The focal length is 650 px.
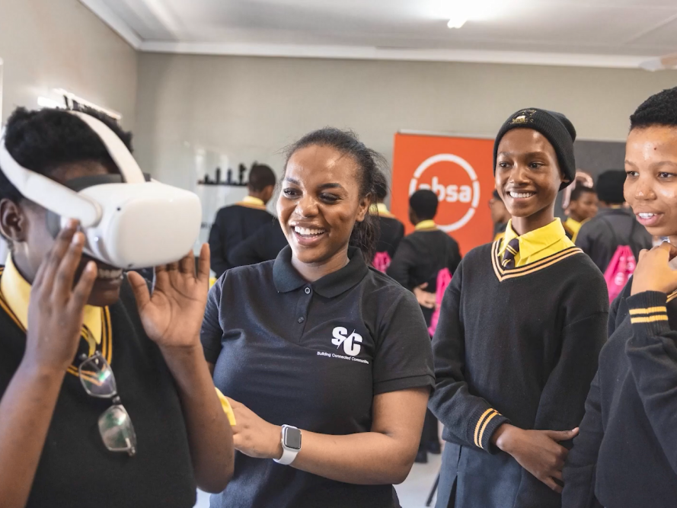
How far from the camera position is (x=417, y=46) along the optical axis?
5.99 metres

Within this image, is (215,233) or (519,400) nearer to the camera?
(519,400)

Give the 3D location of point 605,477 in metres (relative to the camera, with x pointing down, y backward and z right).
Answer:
(0.39, -1.17, 0.47)

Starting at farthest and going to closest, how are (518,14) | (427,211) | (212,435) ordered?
(518,14) → (427,211) → (212,435)

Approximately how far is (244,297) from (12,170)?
0.65 m

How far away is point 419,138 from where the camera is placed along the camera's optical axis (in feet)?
19.0

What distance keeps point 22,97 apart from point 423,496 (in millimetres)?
3224

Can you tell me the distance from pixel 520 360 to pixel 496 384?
80mm

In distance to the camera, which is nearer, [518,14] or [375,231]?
[375,231]

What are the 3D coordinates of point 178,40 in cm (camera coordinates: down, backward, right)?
(-198, -597, -148)

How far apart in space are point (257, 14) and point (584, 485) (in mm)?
4528

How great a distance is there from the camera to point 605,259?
3844 mm

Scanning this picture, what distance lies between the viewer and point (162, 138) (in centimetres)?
616

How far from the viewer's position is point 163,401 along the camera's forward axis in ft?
2.78

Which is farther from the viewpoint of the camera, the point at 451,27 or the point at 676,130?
the point at 451,27

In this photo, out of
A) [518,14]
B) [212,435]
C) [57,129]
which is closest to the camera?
[57,129]

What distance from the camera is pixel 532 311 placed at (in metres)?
1.47

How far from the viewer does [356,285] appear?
51.7 inches

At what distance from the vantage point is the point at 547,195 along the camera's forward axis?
62.0 inches

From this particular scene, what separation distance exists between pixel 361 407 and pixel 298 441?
154 millimetres

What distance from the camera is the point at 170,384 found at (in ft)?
2.85

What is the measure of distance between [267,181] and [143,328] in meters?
3.61

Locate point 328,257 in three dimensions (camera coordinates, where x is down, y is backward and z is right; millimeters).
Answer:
(8, -1343, -21)
